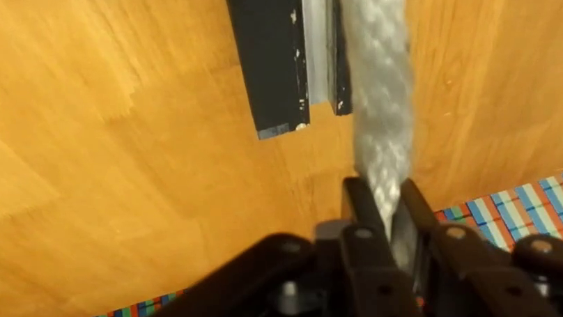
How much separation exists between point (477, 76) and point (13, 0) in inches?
11.33

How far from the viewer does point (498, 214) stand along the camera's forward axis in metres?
0.80

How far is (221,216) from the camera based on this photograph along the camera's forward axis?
0.43m

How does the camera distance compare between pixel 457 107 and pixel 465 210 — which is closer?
pixel 457 107

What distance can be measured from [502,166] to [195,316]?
45.6cm

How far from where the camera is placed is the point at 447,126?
0.40m

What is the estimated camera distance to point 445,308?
0.391ft

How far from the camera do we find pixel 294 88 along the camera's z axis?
0.22 m

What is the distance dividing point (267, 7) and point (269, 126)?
70 millimetres

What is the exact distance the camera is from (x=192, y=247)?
0.46 meters

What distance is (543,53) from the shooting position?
1.171ft

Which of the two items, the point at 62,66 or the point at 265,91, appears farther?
the point at 62,66

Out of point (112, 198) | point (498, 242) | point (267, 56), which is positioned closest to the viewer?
point (267, 56)

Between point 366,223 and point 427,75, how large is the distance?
23.5 cm

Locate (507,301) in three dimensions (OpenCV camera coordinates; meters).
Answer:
(0.042, 0.026, 0.093)

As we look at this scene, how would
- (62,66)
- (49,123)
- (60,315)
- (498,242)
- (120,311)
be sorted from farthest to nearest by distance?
1. (120,311)
2. (498,242)
3. (60,315)
4. (49,123)
5. (62,66)

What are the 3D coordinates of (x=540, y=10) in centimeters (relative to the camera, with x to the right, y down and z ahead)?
(16.3, -9.3, 31.9)

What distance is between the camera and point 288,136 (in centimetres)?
35.9

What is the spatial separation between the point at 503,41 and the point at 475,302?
281 millimetres

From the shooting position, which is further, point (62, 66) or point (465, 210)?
point (465, 210)

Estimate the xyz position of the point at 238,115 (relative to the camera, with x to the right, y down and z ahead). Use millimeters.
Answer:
(-27, -28, 327)

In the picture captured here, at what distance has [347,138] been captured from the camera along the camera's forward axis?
38.2 cm

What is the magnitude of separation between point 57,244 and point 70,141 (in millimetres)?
126
